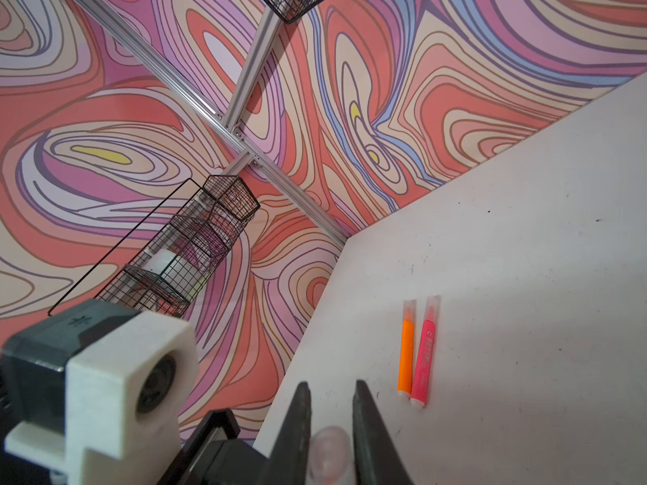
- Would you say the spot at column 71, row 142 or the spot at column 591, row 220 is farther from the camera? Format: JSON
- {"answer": "spot at column 71, row 142"}
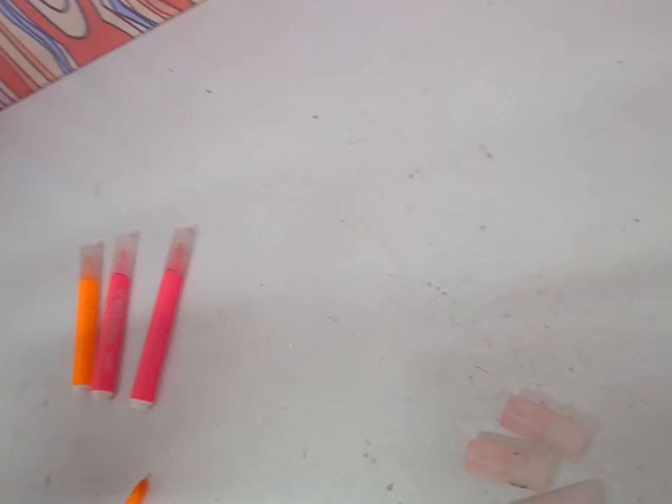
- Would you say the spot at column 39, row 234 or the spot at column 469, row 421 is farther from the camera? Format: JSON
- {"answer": "spot at column 39, row 234"}
